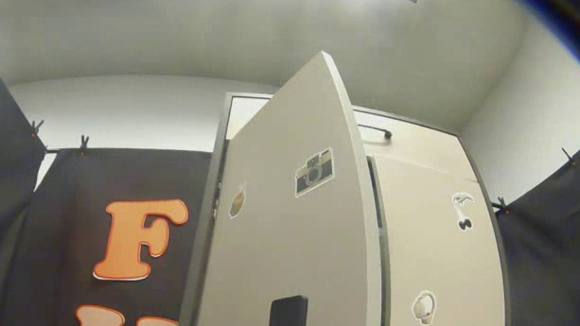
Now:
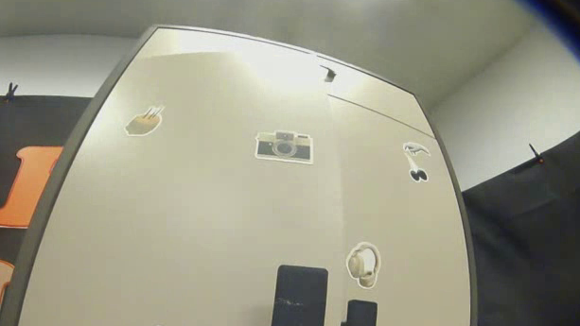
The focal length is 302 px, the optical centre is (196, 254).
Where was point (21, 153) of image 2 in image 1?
[110, 208]
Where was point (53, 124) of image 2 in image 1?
[134, 177]
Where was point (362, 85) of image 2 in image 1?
[415, 143]
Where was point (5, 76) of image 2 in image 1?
[72, 125]
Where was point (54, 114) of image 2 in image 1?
[133, 167]
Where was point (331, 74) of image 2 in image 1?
[388, 135]
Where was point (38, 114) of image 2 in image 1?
[117, 167]
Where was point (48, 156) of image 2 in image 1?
[138, 211]
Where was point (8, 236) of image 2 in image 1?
[113, 287]
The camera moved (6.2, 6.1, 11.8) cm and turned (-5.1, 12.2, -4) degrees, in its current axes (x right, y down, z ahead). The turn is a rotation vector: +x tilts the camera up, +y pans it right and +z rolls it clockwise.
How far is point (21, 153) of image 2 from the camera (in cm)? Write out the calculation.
In image 1: (110, 208)
Lens distortion: too large to triangulate
Depth by eye ~ 75.1 cm
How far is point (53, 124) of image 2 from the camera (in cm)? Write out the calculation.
In image 1: (134, 177)
Lens distortion: too large to triangulate
Depth by eye ~ 79.4 cm
